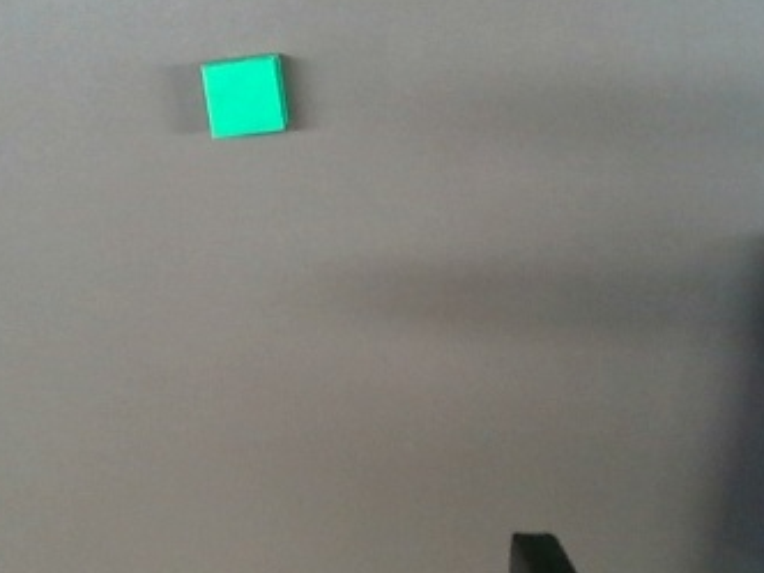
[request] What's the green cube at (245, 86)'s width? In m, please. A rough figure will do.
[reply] about 0.04m
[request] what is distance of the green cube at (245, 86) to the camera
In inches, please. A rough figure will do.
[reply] about 16in
